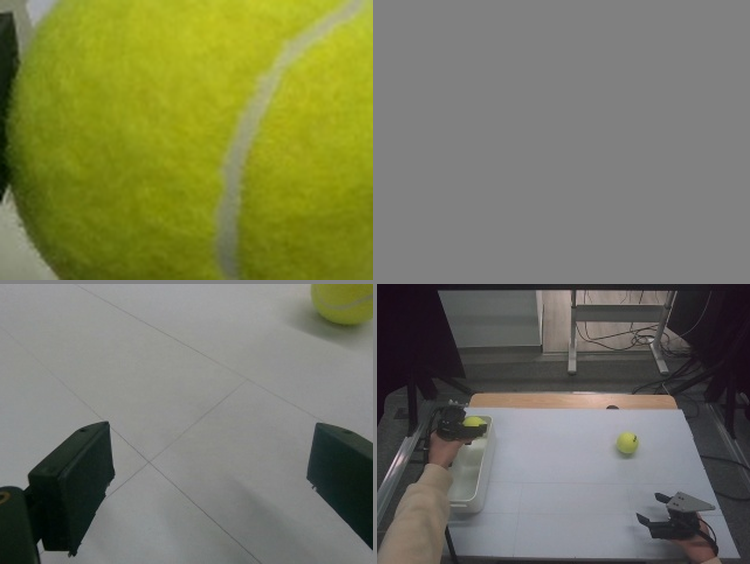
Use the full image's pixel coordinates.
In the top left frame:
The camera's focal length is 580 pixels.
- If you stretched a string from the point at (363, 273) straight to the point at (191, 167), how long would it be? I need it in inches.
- 1 in.
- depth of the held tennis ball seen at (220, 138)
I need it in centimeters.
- 6 cm.
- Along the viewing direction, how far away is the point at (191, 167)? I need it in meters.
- 0.06 m.
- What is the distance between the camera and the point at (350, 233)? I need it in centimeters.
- 7 cm.
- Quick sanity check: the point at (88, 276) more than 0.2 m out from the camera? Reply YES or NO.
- NO.
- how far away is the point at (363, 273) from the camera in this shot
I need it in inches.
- 3 in.
